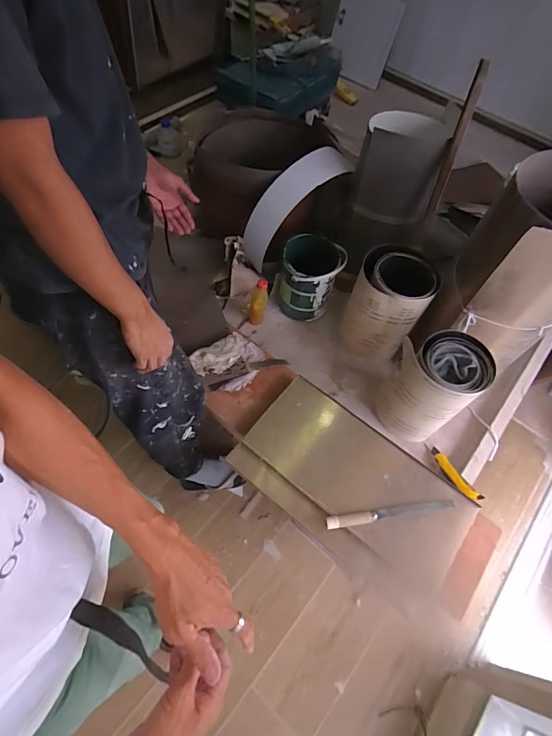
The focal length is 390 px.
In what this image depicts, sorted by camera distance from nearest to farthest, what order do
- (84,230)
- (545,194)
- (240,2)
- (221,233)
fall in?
(84,230) → (545,194) → (221,233) → (240,2)

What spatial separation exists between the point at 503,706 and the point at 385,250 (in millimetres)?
1197

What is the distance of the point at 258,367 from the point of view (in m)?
1.10

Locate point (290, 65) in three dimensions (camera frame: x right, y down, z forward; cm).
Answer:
(6.2, -131.1, 167.4)

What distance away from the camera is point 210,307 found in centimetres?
125.8

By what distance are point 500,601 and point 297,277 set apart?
123.5cm

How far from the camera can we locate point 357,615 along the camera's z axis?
1177mm

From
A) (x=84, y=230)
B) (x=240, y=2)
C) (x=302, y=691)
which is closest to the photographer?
(x=84, y=230)

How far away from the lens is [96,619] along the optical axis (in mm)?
414

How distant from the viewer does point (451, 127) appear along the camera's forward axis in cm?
103.7

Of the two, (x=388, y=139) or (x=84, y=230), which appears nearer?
(x=84, y=230)

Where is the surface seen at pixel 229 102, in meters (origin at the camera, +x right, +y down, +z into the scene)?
(-0.209, -1.200, 1.745)

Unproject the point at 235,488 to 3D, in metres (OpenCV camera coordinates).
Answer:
(-0.139, 0.411, 1.322)

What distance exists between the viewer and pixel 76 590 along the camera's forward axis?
380mm

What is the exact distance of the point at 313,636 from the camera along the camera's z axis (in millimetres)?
1151

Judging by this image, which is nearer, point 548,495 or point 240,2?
point 548,495

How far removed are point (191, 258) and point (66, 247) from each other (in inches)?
32.84

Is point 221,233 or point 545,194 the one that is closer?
point 545,194

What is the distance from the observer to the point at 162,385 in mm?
866

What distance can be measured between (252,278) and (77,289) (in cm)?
70.0

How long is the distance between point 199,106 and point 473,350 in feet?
5.66

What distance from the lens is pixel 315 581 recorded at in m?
1.21

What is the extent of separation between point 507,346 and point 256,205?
32.11 inches
